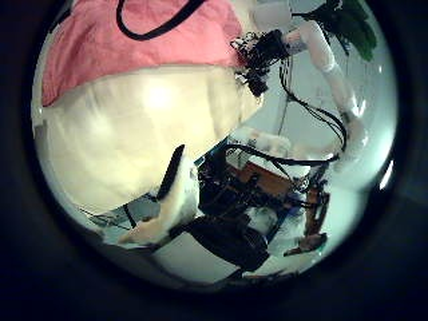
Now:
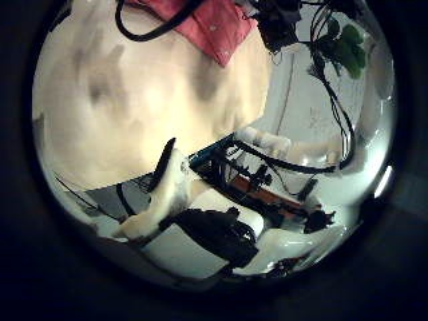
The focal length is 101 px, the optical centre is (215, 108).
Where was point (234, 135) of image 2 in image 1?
[230, 138]
